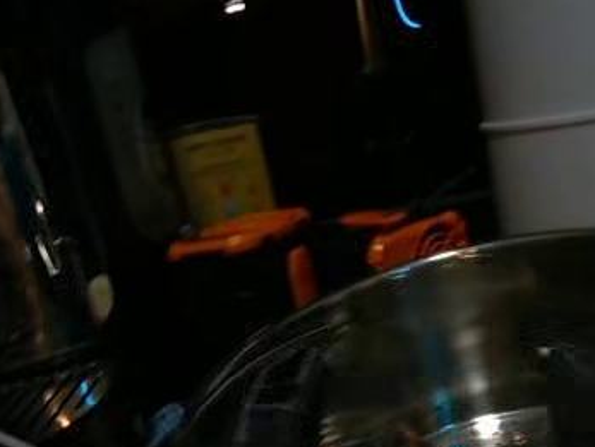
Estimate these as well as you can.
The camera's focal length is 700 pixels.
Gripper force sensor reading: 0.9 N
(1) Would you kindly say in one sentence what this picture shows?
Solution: It shows a dimly lit, cluttered area with a shiny curved object in front, orange parts behind it and a pale cylindrical shape to the right.
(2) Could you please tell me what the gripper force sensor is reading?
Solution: 0.9 N
(3) How far back from the lens is the surface at (47, 439) (centimetres)? Number only.
Solution: 31.4
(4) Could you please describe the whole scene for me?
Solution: The scene is dark and slightly blurry, with a large, shiny, curved surface in the lower right. Behind it are some bright orange parts and a dim yellow rectangular panel. A pale grey cylindrical shape stands at the upper right, and more reflective items are along the left edge.
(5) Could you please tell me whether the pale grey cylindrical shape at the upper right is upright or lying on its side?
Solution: It looks upright.
